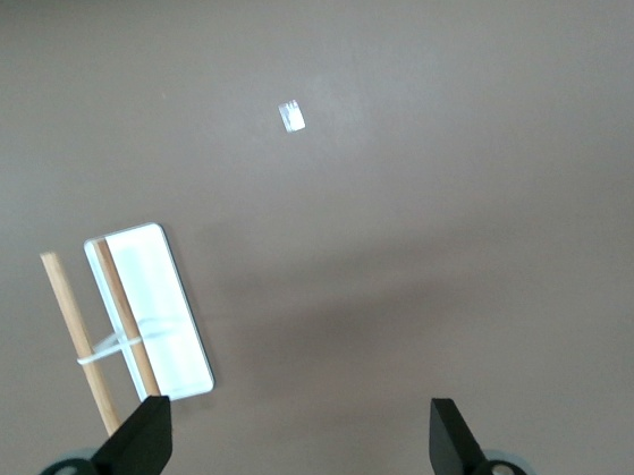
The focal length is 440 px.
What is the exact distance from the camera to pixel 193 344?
0.602m

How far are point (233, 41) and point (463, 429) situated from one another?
1.718 ft

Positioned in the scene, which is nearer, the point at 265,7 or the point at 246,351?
the point at 265,7

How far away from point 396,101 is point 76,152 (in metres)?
0.410

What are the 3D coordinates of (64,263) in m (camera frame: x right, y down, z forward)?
(-0.338, 0.035, 0.593)

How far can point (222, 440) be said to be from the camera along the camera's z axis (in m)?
0.625

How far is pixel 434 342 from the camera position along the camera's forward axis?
0.584m

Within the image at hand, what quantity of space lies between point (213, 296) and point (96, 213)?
0.186 m

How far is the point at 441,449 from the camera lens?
132 mm

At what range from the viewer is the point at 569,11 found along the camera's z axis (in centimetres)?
50.7

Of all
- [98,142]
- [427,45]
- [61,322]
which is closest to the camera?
[427,45]

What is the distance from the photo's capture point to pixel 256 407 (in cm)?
61.4

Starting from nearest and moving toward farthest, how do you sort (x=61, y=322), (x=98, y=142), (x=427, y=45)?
(x=427, y=45) < (x=98, y=142) < (x=61, y=322)

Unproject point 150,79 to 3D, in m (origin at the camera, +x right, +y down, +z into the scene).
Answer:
(-0.206, -0.195, 0.548)

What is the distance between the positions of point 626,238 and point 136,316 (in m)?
0.652

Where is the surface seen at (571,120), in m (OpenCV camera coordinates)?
(0.312, -0.143, 0.528)

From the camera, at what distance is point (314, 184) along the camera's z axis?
0.558 metres

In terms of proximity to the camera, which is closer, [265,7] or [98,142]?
[265,7]

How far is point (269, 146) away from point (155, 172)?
0.492 ft

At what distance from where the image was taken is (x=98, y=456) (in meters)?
0.116

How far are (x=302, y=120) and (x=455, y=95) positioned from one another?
19.0cm

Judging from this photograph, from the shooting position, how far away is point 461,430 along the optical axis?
0.406 ft

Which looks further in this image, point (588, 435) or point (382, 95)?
point (588, 435)
